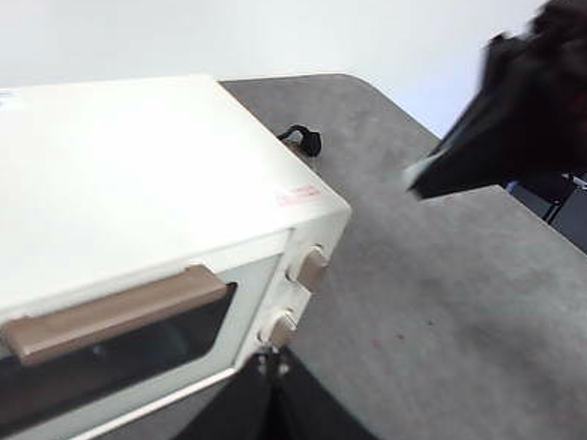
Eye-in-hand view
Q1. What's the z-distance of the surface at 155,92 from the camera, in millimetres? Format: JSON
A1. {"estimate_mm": 548}

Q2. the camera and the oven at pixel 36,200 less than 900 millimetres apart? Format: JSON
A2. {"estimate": true}

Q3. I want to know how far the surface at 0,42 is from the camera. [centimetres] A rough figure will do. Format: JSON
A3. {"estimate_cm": 78}

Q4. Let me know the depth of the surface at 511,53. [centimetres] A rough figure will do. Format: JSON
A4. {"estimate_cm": 40}

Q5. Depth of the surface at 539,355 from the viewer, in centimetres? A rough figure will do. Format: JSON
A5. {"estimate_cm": 78}

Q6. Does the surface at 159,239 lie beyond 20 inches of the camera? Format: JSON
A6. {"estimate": false}

